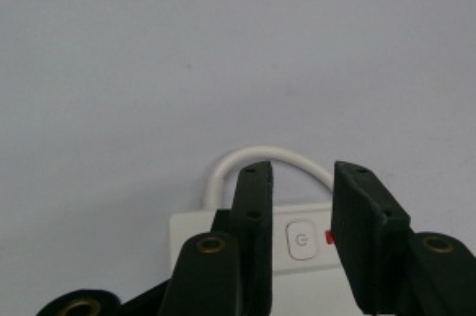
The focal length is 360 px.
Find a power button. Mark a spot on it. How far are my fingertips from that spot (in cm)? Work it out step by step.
Where the fingertips would meet: at (310, 195), depth ≈ 11.2 cm
Power button: at (300, 235), depth ≈ 16.5 cm
Ahead = object depth − fingertip depth = 16.5 − 11.2 = 5.3 cm
Right of the fingertips ≈ 0.0 cm
Down from the fingertips ≈ 2.0 cm
Distance = √(ahead² + right² + down²) = √(5.3² + 0.0² + 2.0²) = 5.7 cm
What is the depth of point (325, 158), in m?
0.21
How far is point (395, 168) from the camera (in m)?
0.22
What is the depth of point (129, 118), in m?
0.20
